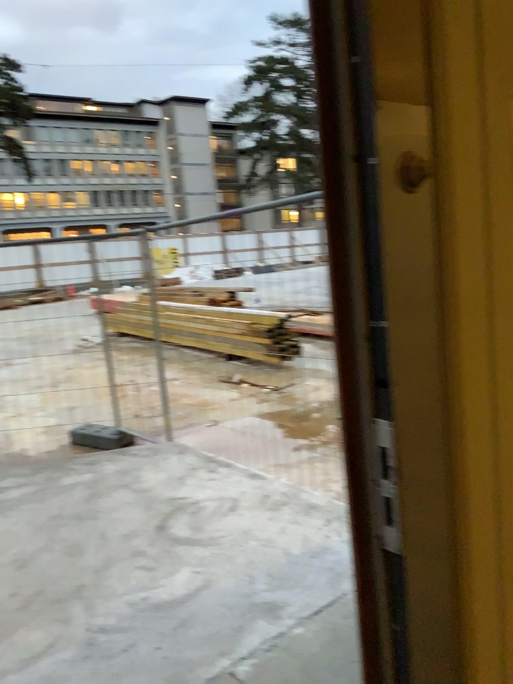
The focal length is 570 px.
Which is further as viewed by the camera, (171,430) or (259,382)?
(171,430)

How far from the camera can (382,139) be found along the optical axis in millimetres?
857

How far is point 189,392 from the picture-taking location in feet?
14.0

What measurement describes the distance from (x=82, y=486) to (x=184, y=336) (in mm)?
1230

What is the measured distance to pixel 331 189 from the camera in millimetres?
861

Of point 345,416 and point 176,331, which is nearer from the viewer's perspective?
point 345,416

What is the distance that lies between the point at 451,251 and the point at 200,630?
1778 mm

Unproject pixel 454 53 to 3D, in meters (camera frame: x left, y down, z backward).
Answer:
(-0.34, -0.48, -0.97)

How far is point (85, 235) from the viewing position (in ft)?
14.0

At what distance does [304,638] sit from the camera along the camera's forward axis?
78.4 inches

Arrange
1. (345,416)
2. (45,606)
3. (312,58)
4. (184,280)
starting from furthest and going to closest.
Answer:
1. (184,280)
2. (45,606)
3. (345,416)
4. (312,58)

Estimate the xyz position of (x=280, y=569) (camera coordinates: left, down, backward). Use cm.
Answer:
(-11, 102, -247)

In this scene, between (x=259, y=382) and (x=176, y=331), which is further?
(x=176, y=331)

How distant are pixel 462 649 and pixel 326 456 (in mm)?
2428

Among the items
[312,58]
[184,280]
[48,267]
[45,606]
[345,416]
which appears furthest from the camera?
[48,267]

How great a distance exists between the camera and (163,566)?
8.58 feet

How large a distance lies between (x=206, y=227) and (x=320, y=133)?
290 centimetres

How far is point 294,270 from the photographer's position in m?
3.17

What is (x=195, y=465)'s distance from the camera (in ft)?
13.0

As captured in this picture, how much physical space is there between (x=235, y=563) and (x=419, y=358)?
1.96m

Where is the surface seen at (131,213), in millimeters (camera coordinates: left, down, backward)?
(896, -870, -4086)

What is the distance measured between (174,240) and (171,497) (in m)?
1.76

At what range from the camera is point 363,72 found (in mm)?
819
